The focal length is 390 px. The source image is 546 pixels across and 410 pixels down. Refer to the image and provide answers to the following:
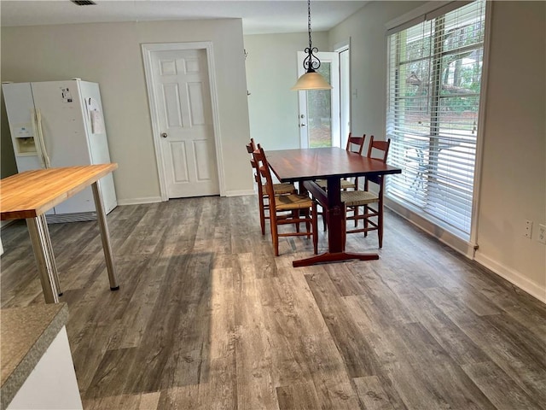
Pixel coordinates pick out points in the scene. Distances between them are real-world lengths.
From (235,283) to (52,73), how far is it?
3840mm

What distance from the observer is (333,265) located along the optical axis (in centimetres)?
301

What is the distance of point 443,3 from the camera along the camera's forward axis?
3.07m

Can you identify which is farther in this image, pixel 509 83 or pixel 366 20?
pixel 366 20

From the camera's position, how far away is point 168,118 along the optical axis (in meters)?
5.15

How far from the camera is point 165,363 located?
1.95 meters

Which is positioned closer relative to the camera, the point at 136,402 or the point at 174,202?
the point at 136,402

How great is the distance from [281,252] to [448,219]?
4.80ft

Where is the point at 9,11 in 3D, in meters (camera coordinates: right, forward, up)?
(-2.68, 3.94, 1.97)

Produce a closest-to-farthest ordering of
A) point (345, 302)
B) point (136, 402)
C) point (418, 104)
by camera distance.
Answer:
point (136, 402)
point (345, 302)
point (418, 104)

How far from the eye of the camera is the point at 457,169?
10.3ft

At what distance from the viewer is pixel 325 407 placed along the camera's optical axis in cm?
163

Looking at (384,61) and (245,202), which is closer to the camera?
(384,61)

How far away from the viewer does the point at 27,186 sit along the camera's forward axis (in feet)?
6.68

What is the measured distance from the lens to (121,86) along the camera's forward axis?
4945 mm

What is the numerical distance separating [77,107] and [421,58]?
11.8ft

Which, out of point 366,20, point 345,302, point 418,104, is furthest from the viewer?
point 366,20

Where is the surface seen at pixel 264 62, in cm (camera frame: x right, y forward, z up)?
(-15, 636, 233)

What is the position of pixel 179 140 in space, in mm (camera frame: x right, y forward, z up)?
(-1263, 5242, 871)

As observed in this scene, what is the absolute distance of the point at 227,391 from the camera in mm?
1745

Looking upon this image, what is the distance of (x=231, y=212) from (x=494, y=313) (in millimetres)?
3033

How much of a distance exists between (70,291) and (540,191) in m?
3.16

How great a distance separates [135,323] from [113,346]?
23cm
